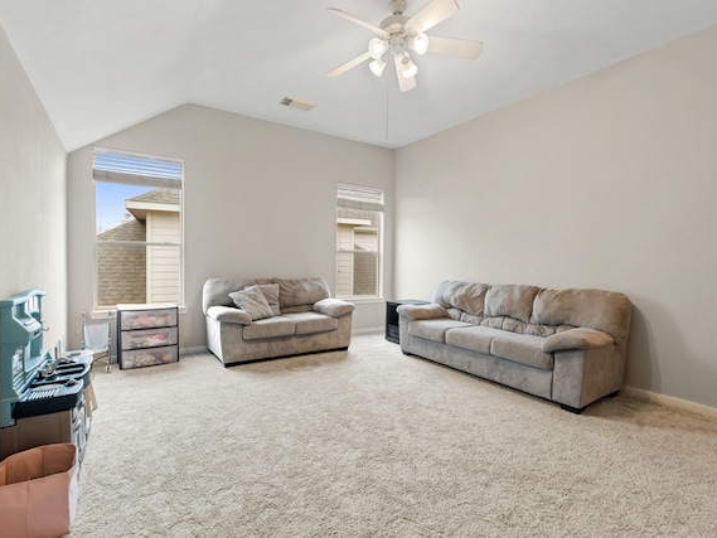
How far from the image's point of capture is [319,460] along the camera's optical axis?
7.43 ft

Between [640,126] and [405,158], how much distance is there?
3331 mm

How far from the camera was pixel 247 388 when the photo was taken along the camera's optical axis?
11.4 ft

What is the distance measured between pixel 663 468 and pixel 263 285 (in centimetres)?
413

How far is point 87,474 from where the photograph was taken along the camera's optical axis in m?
2.10

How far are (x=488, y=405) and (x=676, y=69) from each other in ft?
10.6

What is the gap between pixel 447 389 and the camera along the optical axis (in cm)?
352

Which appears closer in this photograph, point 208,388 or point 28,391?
point 28,391

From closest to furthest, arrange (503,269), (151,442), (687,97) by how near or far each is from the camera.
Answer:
(151,442), (687,97), (503,269)

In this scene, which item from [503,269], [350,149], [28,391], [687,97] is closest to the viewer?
[28,391]

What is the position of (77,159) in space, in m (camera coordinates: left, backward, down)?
(3.05, -4.10, -1.19)

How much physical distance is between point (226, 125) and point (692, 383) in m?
5.55

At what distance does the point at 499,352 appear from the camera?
3496mm

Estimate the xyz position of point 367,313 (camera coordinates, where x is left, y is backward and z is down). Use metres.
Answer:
(-0.15, -6.18, 0.72)

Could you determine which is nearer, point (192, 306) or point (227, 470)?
point (227, 470)

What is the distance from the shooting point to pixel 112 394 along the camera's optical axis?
327 cm

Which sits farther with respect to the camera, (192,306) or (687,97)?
(192,306)

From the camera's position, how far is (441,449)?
2.42 meters

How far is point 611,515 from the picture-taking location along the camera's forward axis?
71.1 inches

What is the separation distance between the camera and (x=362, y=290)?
6371mm

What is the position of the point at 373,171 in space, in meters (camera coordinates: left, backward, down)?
(-0.25, -6.18, -1.59)

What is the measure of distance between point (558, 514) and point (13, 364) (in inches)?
109

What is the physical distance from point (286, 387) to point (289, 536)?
191 cm
